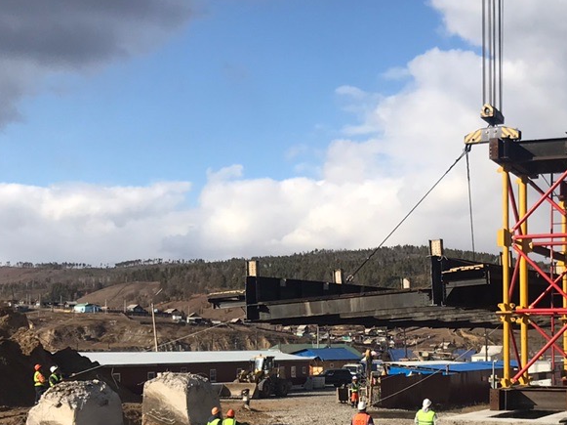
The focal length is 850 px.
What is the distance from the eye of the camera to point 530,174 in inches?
742

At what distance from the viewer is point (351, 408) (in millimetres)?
36047

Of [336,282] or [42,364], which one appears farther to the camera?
[42,364]

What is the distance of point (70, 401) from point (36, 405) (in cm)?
105

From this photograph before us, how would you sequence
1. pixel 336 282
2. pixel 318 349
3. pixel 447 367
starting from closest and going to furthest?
pixel 336 282 → pixel 447 367 → pixel 318 349

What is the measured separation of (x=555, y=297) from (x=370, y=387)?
968 cm

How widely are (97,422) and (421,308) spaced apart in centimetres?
926

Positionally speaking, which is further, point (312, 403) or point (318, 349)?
point (318, 349)

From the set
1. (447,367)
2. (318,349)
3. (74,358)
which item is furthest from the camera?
(318,349)

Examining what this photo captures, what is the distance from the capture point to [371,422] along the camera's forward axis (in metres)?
15.6

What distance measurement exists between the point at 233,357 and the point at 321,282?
49.5m

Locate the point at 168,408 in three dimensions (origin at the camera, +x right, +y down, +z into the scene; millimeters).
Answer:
(-3452, 5957, 26101)

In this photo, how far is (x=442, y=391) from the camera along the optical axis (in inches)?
1332

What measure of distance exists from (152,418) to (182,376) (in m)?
1.53

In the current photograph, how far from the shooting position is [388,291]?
17.9 m

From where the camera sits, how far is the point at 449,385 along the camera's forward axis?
3433 cm

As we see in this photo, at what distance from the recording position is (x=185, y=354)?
2580 inches

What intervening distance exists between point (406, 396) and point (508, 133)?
698 inches

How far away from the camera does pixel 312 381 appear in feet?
191

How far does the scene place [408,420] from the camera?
27989mm

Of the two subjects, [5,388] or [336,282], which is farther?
[5,388]

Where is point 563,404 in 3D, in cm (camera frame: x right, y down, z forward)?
(613, 421, 1781)

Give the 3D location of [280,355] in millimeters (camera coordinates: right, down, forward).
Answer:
(-227, 11803, 70449)
